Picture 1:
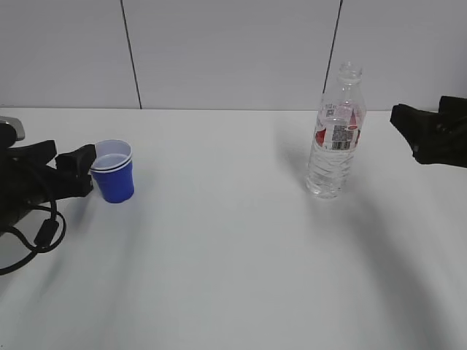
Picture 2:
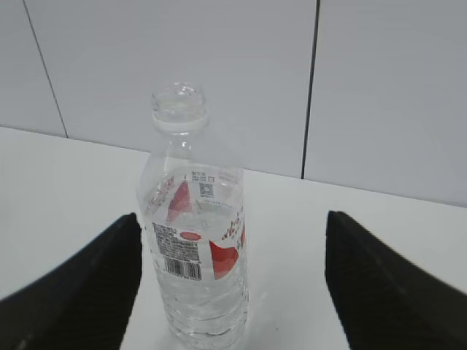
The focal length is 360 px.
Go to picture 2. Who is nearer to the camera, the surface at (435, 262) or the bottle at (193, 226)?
bottle at (193, 226)
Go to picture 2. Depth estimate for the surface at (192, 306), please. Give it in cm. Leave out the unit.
26
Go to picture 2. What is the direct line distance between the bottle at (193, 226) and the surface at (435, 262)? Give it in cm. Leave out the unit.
30
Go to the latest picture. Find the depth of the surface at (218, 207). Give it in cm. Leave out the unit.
22
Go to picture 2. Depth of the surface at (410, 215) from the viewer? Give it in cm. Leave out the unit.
44
